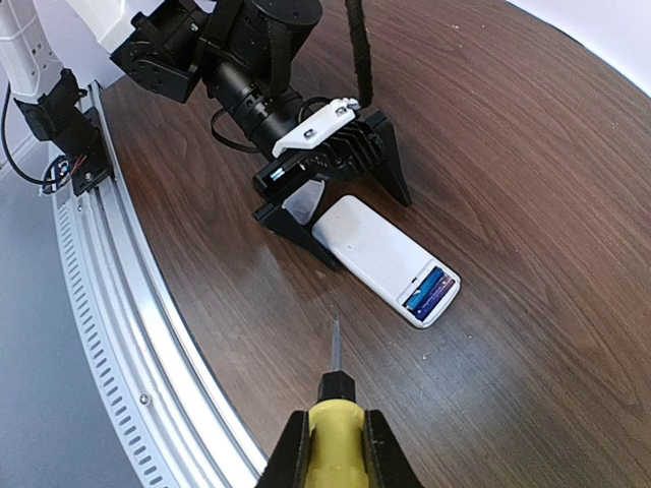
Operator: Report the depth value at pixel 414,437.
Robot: ~9.3 in
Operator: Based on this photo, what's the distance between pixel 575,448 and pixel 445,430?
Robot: ~4.9 in
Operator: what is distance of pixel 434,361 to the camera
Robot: ~10.2 in
